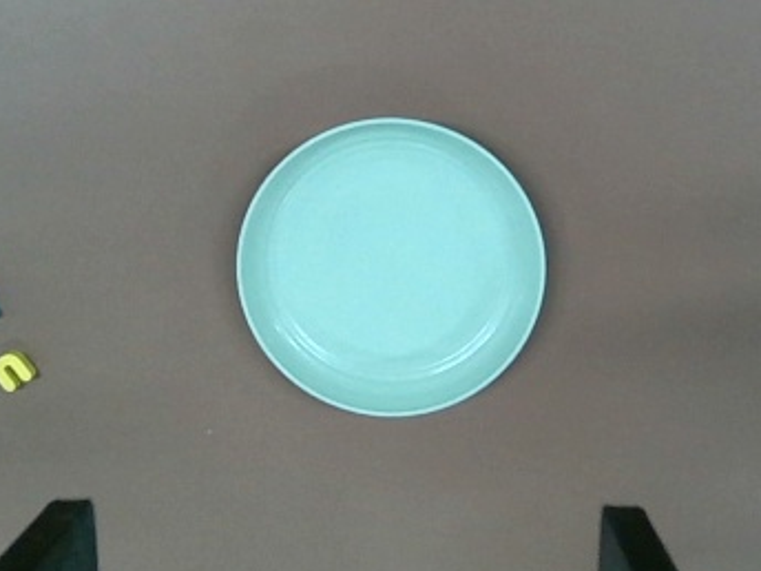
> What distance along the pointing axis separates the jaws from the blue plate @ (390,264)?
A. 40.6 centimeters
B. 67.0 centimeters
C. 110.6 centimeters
A
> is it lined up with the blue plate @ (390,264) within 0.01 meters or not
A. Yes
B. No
B
